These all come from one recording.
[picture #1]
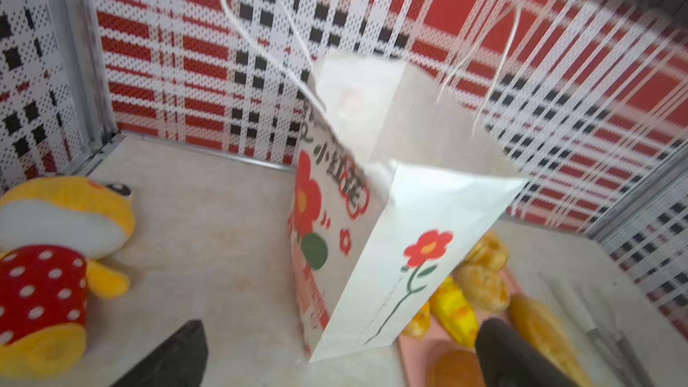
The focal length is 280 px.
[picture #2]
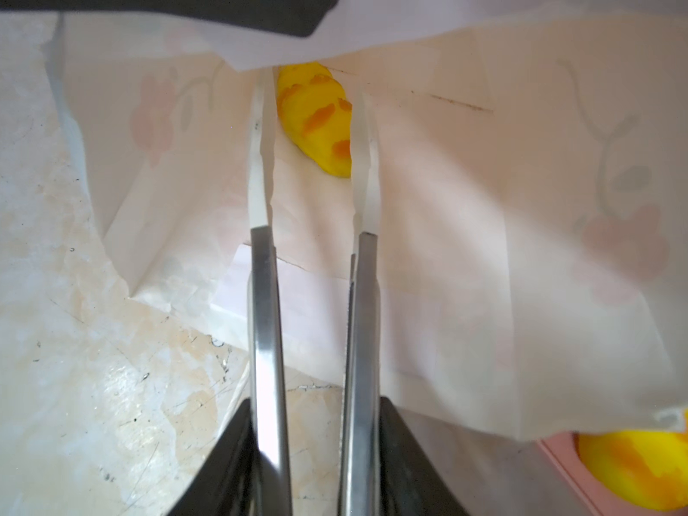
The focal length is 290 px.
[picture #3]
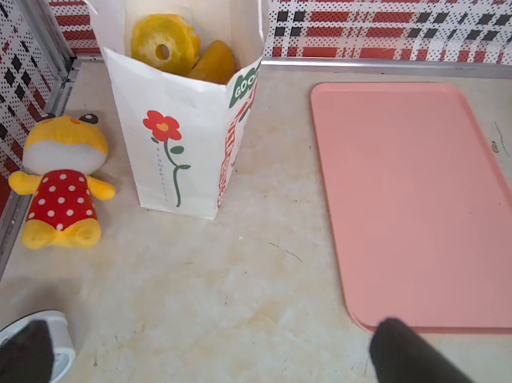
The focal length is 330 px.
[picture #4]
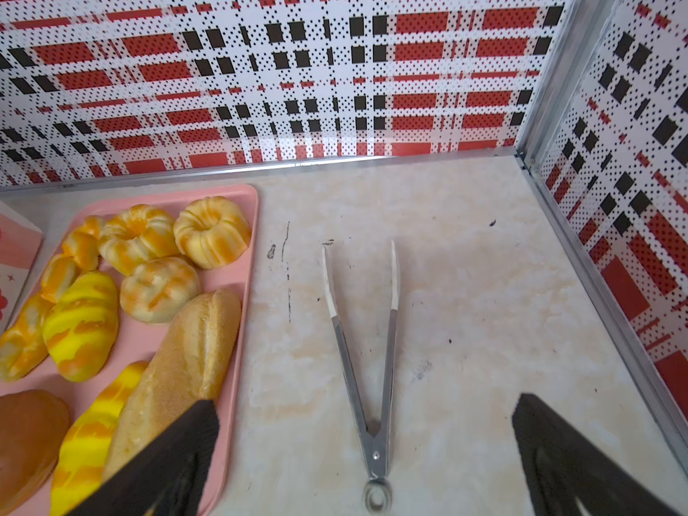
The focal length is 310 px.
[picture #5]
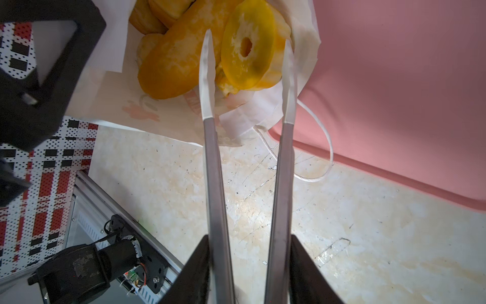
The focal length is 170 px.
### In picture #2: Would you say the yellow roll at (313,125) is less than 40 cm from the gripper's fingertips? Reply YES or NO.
YES

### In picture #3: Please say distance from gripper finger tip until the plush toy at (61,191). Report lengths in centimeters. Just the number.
40.6

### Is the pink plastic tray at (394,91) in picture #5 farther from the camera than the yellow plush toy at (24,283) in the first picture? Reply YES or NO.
NO

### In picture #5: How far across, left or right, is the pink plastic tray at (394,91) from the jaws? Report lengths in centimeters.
right 17.6

